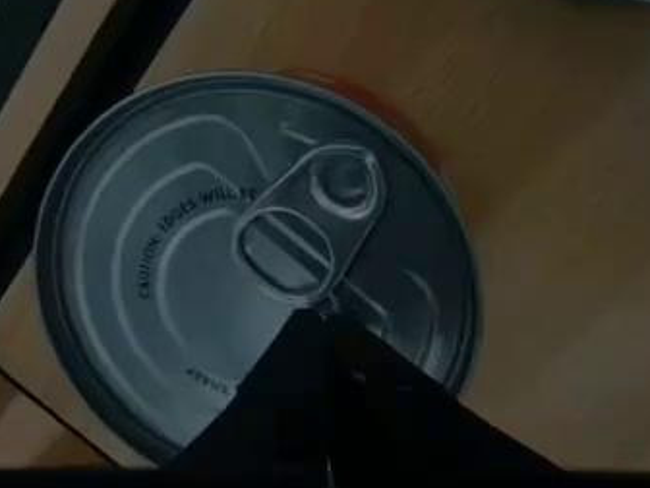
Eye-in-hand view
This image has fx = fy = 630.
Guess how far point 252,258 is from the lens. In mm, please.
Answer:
138 mm
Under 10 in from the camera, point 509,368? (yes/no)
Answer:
Yes
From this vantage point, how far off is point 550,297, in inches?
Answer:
5.5 in
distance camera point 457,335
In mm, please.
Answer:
133 mm
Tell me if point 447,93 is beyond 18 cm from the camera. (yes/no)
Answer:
No
